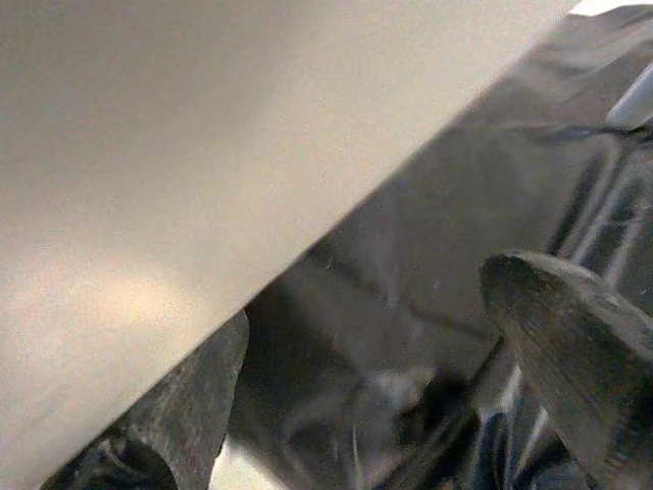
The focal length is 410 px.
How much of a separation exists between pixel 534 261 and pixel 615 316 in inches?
0.81

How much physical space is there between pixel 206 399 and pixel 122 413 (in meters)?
0.01

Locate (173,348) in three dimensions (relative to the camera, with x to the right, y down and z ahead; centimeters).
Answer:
(-2.6, 1.8, 6.9)

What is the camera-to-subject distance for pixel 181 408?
0.06 meters

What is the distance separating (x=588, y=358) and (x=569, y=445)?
0.053ft

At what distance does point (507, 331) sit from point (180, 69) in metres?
0.08

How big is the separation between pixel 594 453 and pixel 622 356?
0.056 ft

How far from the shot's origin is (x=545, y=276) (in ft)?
0.26

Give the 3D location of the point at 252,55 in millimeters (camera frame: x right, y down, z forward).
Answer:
(-11, -28, 62)

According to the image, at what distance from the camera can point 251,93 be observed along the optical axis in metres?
0.07

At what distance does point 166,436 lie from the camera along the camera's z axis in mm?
58

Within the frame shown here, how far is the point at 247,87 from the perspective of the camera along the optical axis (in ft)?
0.21

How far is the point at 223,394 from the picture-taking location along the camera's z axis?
0.08 meters

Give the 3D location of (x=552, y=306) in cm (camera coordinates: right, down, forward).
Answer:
(4.1, 1.2, 7.5)

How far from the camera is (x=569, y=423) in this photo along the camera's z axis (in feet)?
0.23

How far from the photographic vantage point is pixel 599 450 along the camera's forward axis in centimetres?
6.4

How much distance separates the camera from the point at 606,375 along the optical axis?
6.3 cm
